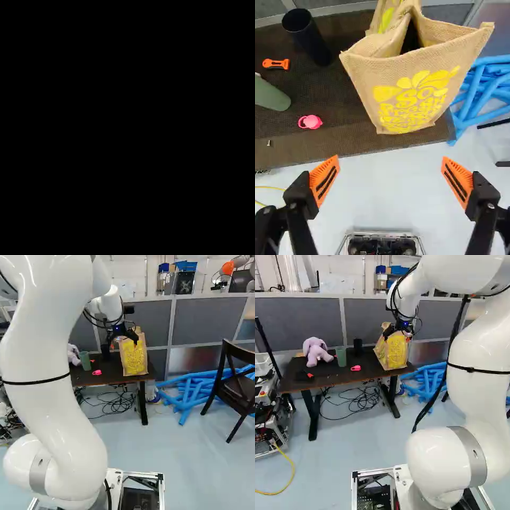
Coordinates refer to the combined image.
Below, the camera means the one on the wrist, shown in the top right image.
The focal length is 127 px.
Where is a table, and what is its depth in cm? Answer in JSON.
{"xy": [284, 142], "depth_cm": 46.0}
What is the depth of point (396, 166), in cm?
107.6
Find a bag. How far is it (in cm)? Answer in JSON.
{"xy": [410, 93], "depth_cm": 23.3}
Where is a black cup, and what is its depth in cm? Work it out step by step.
Pixel: (306, 35)
Opposite edges: (299, 45), (318, 29)
Size in the image = sqrt((318 - 299)^2 + (45 - 29)^2) = 25 px
True size: about 7.6 cm
Distance from the camera = focal length * true size / size in the image = 127 * 7.6 / 25 = 38.6 cm
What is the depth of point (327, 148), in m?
0.460
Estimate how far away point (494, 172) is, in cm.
109.2
